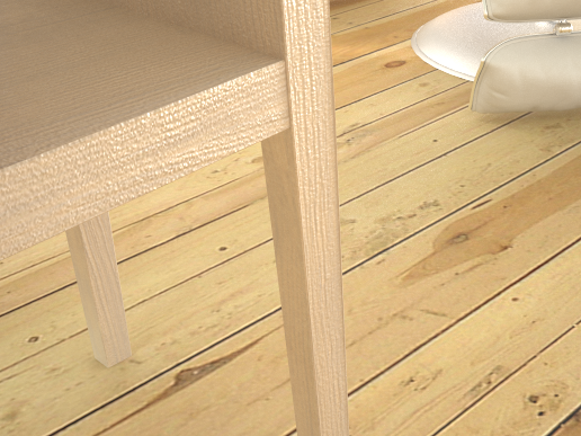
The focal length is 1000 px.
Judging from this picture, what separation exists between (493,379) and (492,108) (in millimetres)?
677

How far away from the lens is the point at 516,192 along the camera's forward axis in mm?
1437

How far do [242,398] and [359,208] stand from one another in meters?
0.43

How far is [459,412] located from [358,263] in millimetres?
296

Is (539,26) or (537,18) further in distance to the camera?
(539,26)

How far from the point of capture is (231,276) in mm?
1241

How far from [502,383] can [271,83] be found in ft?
1.78

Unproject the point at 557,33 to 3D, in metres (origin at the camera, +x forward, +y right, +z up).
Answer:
(1.59, 0.43, 0.30)

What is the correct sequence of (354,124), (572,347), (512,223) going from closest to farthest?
(572,347) < (512,223) < (354,124)

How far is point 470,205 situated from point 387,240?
16cm

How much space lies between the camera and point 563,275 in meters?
1.24

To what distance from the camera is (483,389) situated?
1050 millimetres

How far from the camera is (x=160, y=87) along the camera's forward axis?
23.6 inches

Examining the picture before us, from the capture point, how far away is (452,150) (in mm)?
1563

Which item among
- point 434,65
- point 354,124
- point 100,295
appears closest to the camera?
point 100,295

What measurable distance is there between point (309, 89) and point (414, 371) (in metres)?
0.49

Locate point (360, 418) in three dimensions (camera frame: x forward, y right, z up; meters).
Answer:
(1.01, 0.07, -0.20)

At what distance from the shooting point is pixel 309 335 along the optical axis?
77cm

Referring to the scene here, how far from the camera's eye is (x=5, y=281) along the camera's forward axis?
48.6 inches

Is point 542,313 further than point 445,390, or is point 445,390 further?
point 542,313

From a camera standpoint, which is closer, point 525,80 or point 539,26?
point 525,80

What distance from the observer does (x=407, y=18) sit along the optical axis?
2177 millimetres

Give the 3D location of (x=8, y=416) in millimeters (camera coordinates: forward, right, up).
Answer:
(1013, -281, -196)
